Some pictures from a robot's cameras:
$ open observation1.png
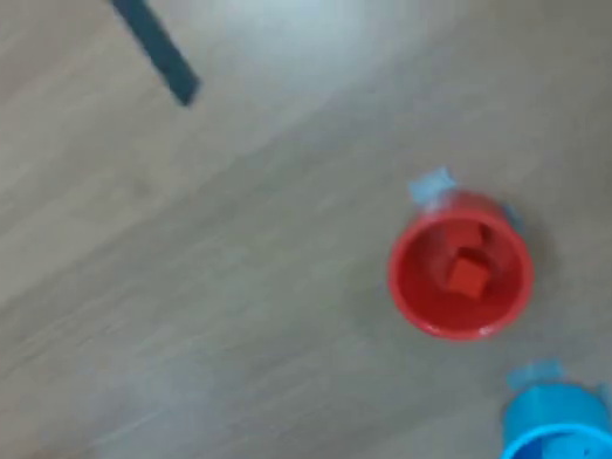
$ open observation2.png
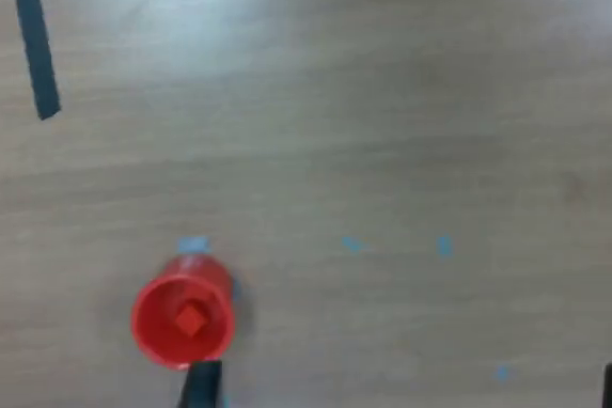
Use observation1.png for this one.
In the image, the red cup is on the right.
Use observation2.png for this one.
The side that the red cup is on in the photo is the left.
